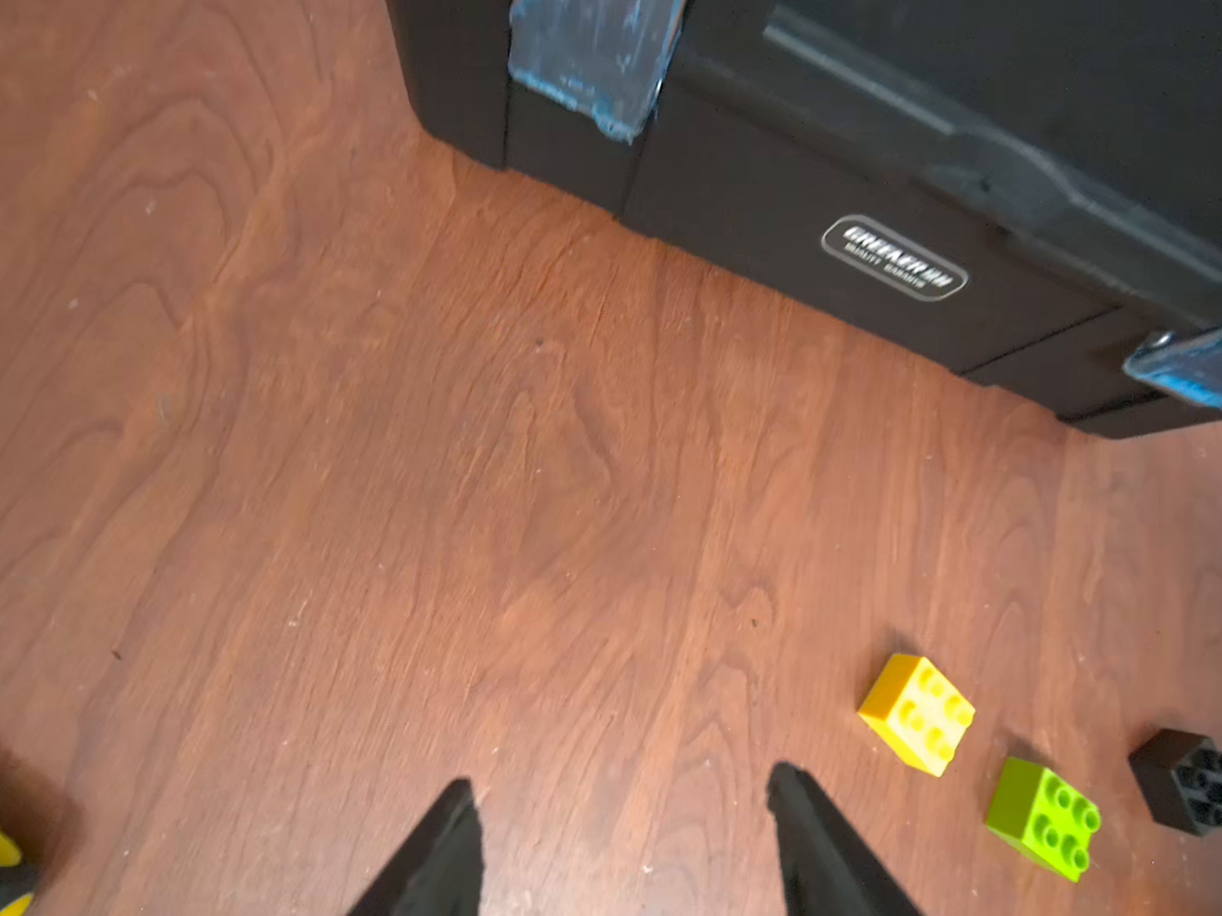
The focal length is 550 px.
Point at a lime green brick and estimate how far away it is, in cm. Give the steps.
Position in the image: (1041, 817)
Edges: (1023, 853), (1065, 782)
Apparent size = √((1065 − 1023)² + (853 − 782)²) = 82 px
Actual size ≈ 3.4 cm
Depth = focal length × actual size ÷ apparent size = 550 × 3.4 ÷ 82 = 22.8 cm
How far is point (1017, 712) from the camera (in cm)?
25.9
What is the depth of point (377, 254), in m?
0.221
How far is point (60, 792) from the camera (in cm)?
17.1
